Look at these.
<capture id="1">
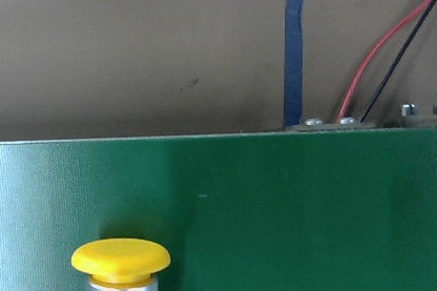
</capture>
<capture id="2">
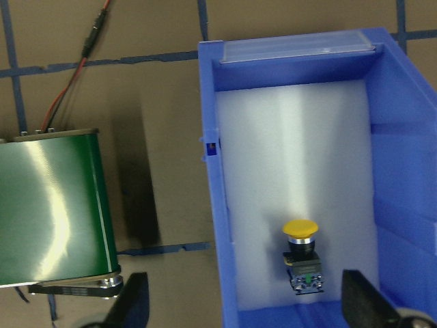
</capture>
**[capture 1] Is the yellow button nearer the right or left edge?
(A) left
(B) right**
A

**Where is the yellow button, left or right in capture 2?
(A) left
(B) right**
B

